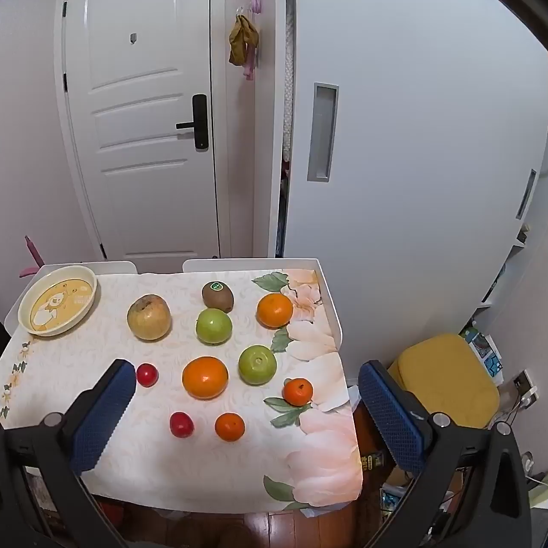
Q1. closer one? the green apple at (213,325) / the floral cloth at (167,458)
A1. In the depth comparison of the green apple at (213,325) and the floral cloth at (167,458), the closer one is the floral cloth.

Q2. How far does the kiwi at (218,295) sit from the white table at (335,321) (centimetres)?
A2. A straight line from the white table at (335,321) to the kiwi at (218,295) would be 19.5 cm long.

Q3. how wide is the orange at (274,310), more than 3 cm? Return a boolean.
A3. true

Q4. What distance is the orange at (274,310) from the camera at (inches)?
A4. In camera coordinates, the orange at (274,310) has a depth of 15.9 in.

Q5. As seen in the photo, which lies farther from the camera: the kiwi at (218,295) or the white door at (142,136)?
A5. Comparing how far the kiwi at (218,295) and the white door at (142,136) are from the camera, the farther is the white door.

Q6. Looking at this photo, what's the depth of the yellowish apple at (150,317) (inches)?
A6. The yellowish apple at (150,317) sits 14.5 in from the camera.

